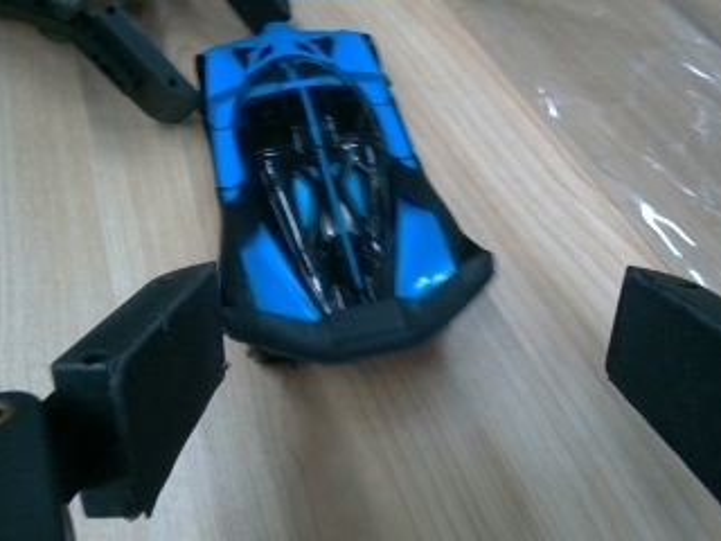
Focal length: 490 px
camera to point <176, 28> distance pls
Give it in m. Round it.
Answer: 0.22 m
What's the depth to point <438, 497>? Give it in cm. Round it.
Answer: 12 cm
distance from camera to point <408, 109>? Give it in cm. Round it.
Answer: 20 cm
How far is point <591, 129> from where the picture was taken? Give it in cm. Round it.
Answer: 19 cm
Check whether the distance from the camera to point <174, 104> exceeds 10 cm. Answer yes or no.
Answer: yes
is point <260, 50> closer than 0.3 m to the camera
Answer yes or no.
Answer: yes
